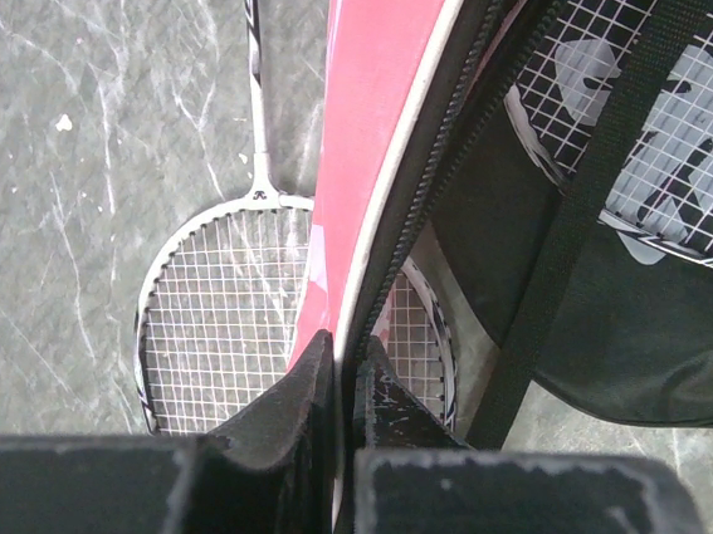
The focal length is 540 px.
Query: Judging from the image, how far is point (x=84, y=235) from point (x=628, y=68)?
[A] 33.7 centimetres
[B] 148.0 centimetres
[C] 16.1 centimetres
[D] 70.6 centimetres
Result: [A] 33.7 centimetres
Query: Which of these is closer to the viewer: point (x=174, y=304) or point (x=667, y=442)?
[A] point (x=667, y=442)
[B] point (x=174, y=304)
Result: [A] point (x=667, y=442)
Query: Depth to point (x=250, y=206), please.
[A] 30.7 centimetres
[B] 19.9 centimetres
Result: [A] 30.7 centimetres
Query: Point (x=24, y=327) — depth?
[A] 8.2 centimetres
[B] 39.1 centimetres
[C] 3.8 centimetres
[D] 17.9 centimetres
Result: [B] 39.1 centimetres
Query: Estimate depth: point (x=628, y=68).
[A] 12.2 centimetres
[B] 25.1 centimetres
Result: [B] 25.1 centimetres
